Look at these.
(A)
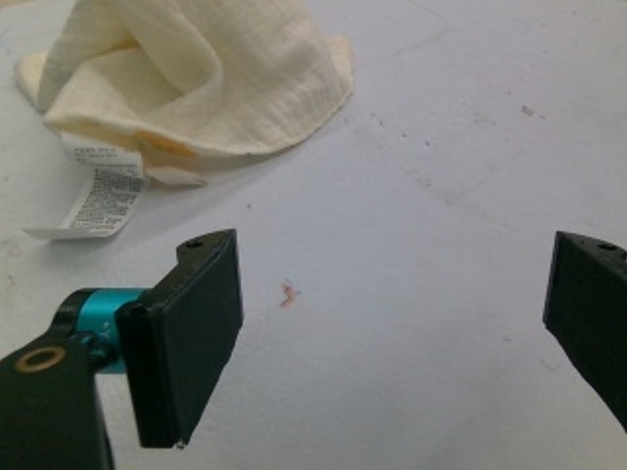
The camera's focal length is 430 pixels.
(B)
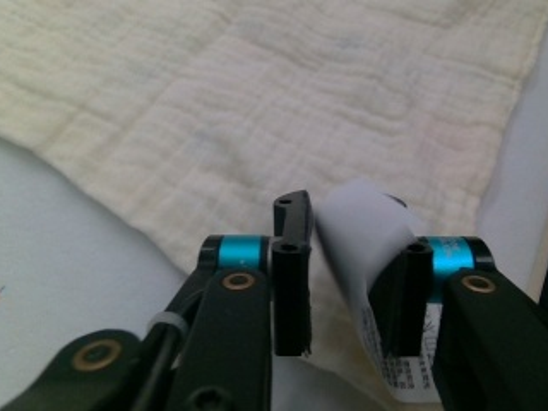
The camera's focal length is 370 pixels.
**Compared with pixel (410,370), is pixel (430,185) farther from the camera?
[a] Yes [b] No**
a

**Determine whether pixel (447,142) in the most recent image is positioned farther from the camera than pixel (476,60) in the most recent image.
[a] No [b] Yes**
a

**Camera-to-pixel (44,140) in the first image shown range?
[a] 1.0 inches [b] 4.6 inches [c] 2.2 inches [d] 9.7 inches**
d

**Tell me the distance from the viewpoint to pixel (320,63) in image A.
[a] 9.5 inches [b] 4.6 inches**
a

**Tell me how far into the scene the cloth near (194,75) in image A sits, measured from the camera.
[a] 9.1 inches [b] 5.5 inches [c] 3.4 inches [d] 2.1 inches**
a

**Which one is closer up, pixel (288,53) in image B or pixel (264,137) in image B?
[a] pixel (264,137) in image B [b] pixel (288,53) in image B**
a

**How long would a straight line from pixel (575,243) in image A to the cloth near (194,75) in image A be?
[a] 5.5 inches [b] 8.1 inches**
b

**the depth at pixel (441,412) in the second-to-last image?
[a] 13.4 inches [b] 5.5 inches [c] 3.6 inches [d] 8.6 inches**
b

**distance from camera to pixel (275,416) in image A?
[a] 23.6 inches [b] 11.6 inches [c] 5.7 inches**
c

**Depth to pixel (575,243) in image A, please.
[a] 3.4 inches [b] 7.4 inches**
a

